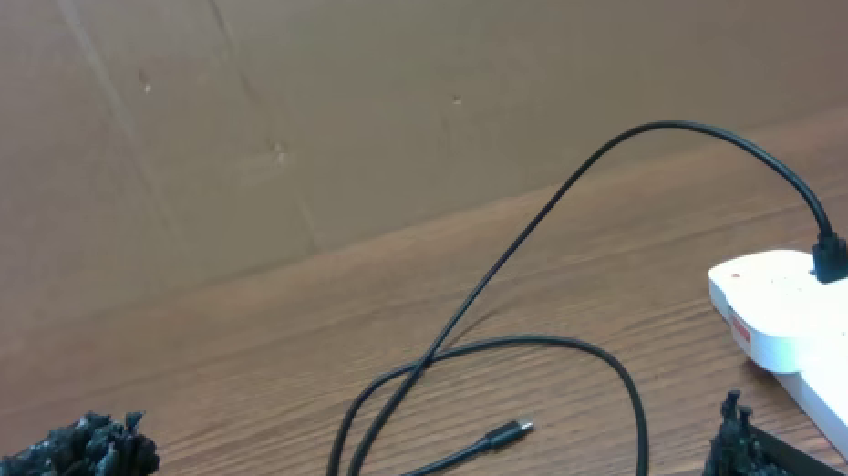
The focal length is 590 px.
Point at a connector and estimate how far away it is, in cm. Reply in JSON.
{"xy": [828, 250], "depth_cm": 27.6}
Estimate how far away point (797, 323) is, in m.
0.277
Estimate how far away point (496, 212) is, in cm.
60.8
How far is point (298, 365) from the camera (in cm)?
47.2
